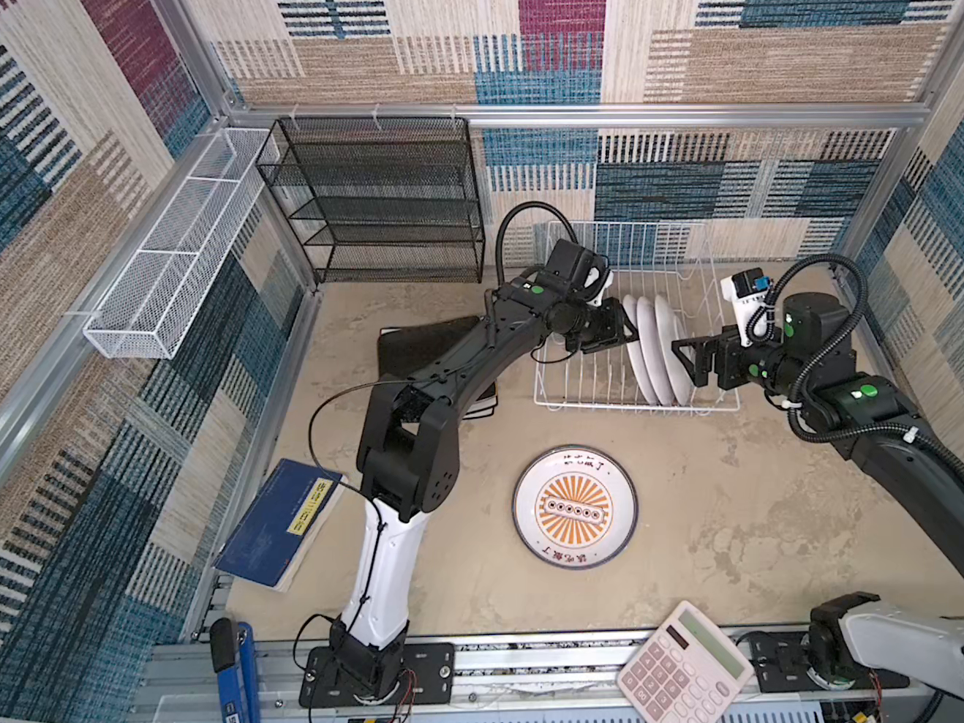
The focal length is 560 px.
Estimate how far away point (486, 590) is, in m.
0.82
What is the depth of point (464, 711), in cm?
72.8
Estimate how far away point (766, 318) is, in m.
0.68
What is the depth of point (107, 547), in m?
0.70
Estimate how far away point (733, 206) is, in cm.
115.2
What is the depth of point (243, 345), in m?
1.01
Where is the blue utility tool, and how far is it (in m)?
(238, 686), 0.713 m
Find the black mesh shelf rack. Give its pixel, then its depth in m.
(367, 198), 1.112 m
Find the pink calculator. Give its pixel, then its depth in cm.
(691, 683), 72.1 cm
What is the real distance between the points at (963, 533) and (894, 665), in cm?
22.3
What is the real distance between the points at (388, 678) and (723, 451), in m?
0.61
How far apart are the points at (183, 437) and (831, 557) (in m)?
1.00
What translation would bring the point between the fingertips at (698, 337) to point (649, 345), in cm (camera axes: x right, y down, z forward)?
-5.3, 1.6, 10.2
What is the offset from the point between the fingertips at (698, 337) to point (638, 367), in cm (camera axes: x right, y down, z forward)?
-7.3, 5.0, 9.4
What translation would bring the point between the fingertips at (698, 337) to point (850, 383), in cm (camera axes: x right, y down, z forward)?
10.0, 4.1, -21.9
